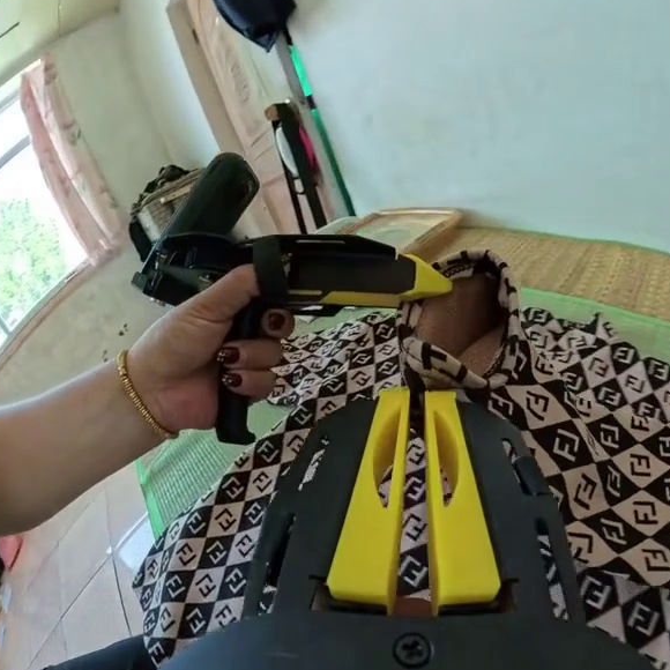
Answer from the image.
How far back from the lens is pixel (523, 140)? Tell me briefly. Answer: 65.2 centimeters from the camera.
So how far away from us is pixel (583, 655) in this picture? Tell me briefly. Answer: Maybe 2.4 centimeters.
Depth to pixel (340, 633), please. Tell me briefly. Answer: I'd say 4.0 centimeters.
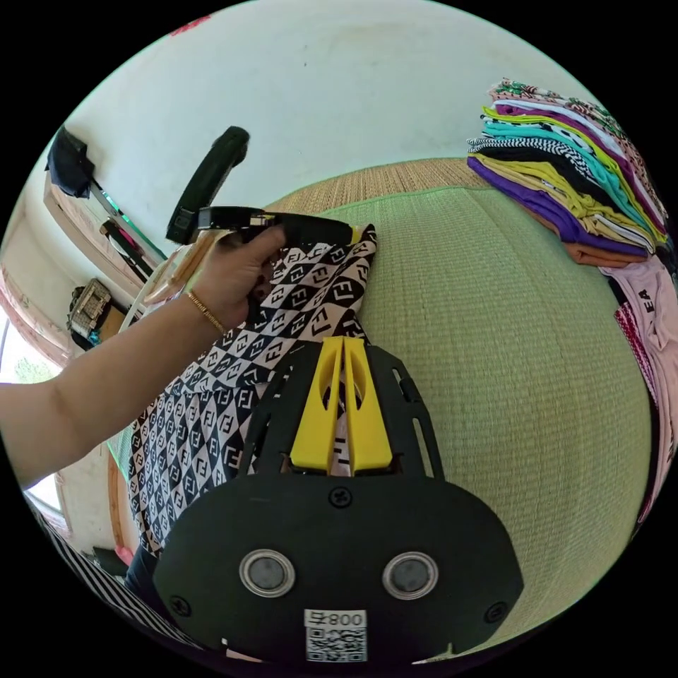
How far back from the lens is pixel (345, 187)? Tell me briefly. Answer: 47.9 centimeters from the camera.
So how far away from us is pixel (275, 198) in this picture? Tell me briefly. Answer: Maybe 65.0 centimeters.
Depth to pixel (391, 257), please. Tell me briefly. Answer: I'd say 28.6 centimeters.
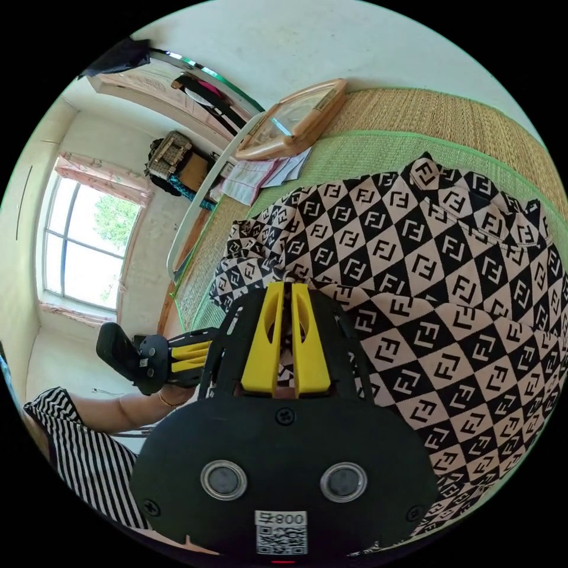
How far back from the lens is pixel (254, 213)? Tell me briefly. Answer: 43.6 centimeters from the camera.
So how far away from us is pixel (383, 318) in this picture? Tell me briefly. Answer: Maybe 17.4 centimeters.
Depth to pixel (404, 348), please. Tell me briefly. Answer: I'd say 15.1 centimeters.
